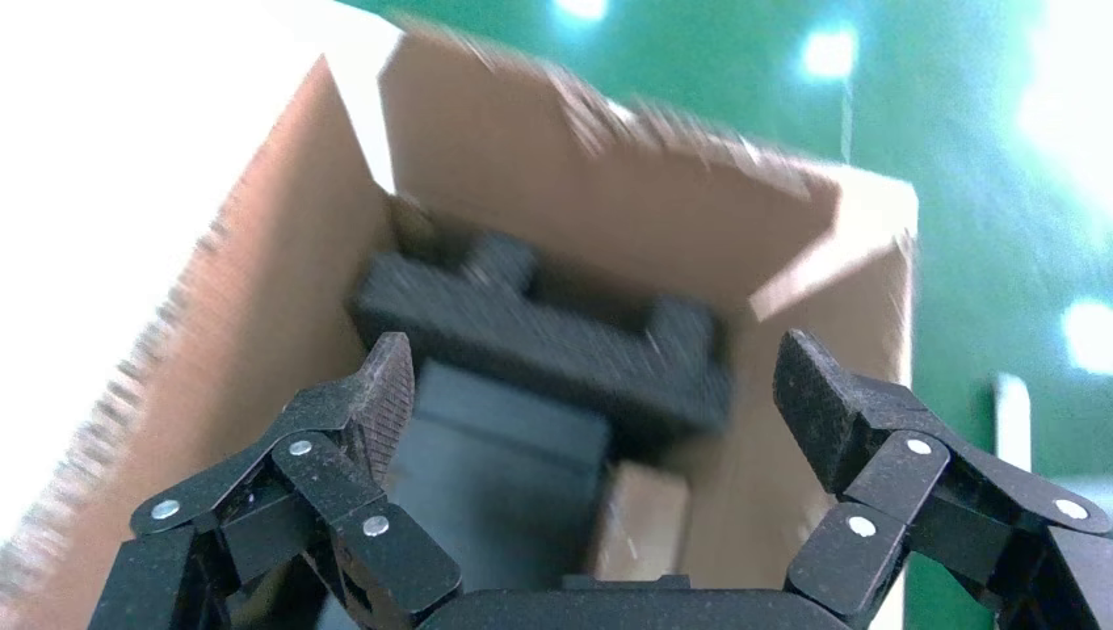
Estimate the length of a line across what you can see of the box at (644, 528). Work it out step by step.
Actual size ≈ 6.5 cm
Edge pixels: (599, 516), (683, 539)
Apparent size = √((683 - 599)² + (539 - 516)²) = 87 px
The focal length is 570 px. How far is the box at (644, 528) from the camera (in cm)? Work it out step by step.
Depth = focal length · actual size / apparent size = 570 · 6.5 / 87 = 42.6 cm
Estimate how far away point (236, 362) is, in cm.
27.7
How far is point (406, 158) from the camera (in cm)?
36.8
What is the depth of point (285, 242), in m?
0.287
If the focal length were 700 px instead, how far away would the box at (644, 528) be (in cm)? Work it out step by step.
Depth = focal length · actual size / apparent size = 700 · 6.5 / 87 = 52.3 cm
